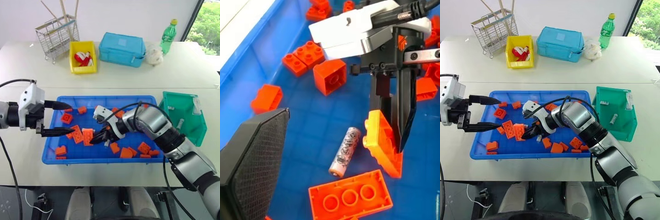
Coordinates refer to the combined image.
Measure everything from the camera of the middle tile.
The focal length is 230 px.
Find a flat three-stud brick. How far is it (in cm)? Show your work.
Location: (350, 198)
Edge pixels: (311, 209), (386, 187)
Size in the image = √((386 - 311)² + (209 - 187)²) = 78 px
True size ≈ 5.7 cm
Depth = focal length · true size / size in the image = 230 · 5.7 / 78 = 16.8 cm
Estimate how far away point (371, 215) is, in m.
0.172
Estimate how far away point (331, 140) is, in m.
0.213
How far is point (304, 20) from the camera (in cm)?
32.0
